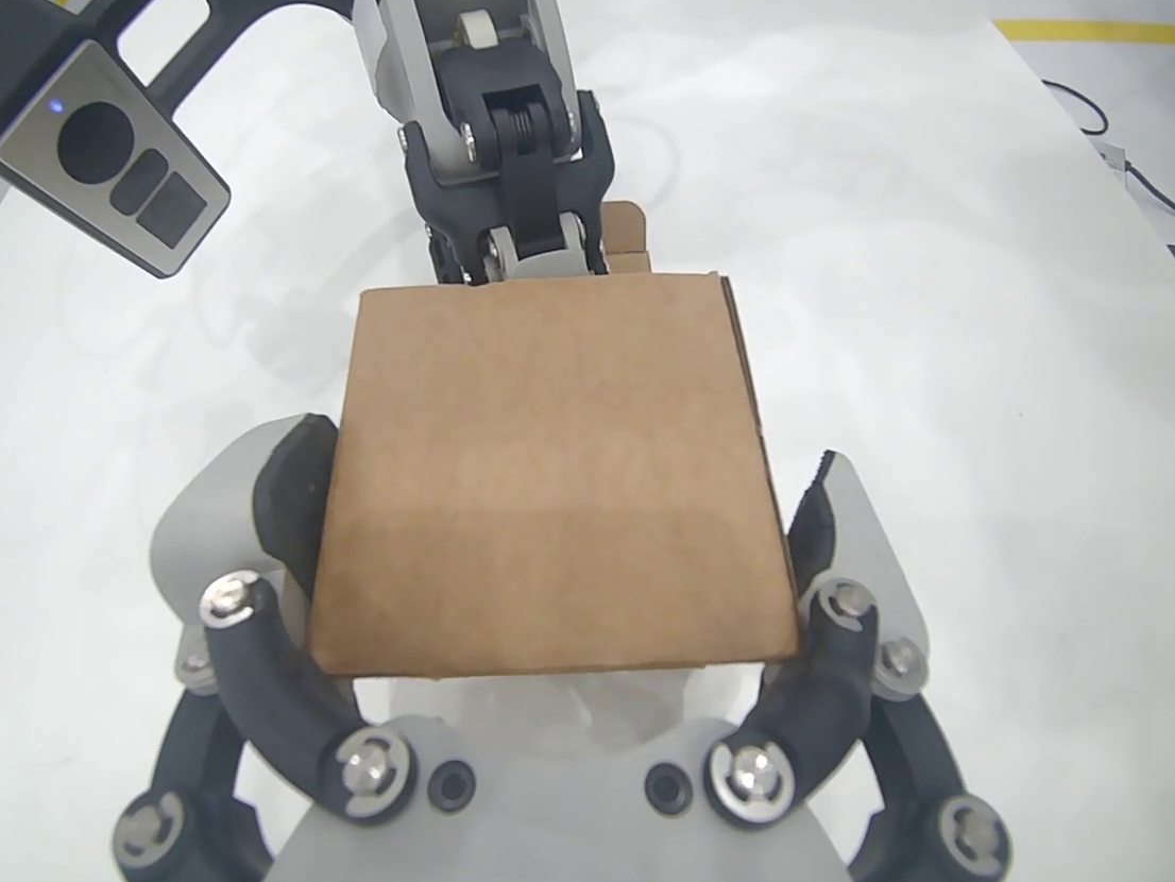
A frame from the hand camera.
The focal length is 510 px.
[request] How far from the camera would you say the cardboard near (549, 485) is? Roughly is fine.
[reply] About 93 mm
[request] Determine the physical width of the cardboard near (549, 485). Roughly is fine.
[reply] About 81 mm
